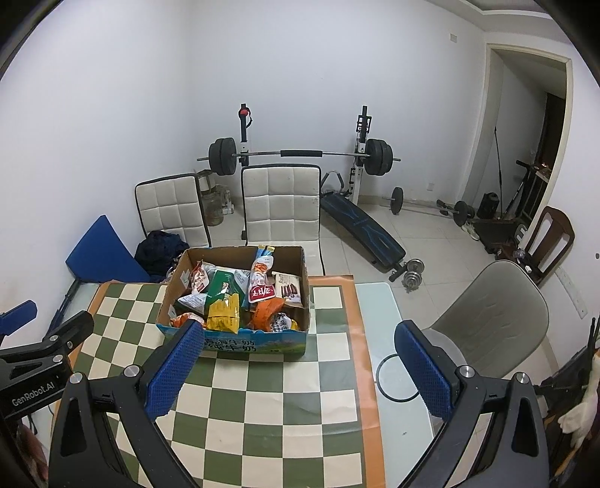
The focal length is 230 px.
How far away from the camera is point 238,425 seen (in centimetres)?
36.7

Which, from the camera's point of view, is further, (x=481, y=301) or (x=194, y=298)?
(x=481, y=301)

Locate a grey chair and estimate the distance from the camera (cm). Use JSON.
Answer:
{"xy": [491, 319], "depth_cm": 60.4}

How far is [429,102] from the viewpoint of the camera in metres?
1.638

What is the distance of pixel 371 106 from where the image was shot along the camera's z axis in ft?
5.667

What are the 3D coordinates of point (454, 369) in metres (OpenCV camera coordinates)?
(0.060, 0.044, 0.066)

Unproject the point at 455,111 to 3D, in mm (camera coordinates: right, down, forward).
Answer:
(1644, -1503, 1655)

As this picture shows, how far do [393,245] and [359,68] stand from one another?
1578mm

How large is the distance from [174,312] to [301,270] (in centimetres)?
35.7

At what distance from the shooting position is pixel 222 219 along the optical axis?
219.1 centimetres

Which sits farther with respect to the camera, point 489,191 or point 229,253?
point 489,191

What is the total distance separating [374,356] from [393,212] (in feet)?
7.055

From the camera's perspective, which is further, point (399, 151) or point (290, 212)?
point (399, 151)

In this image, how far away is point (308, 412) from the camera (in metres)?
0.397

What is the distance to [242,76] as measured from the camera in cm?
149.0

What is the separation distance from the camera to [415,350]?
0.084 metres

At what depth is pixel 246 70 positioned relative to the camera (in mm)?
1451

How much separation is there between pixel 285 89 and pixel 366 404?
83.60 inches

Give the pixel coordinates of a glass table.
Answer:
(389, 375)
